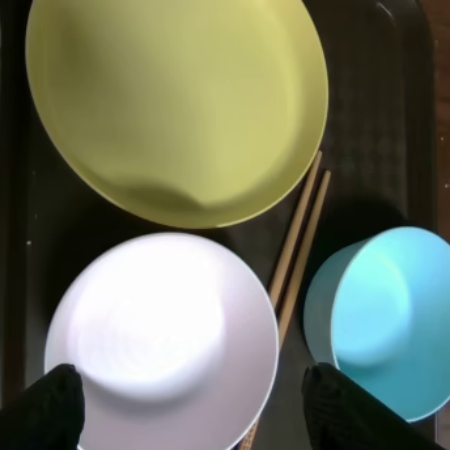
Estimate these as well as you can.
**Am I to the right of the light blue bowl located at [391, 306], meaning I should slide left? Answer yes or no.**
no

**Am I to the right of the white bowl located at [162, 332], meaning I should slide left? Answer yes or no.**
yes

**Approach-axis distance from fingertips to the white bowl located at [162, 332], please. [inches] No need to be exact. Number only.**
5

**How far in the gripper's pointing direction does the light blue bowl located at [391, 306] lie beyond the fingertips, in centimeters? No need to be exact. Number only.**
19

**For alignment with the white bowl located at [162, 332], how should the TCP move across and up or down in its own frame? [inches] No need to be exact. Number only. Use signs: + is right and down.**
[-1, 4]

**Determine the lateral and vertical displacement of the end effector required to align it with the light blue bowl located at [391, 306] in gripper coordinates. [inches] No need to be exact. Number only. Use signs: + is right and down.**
[6, 4]

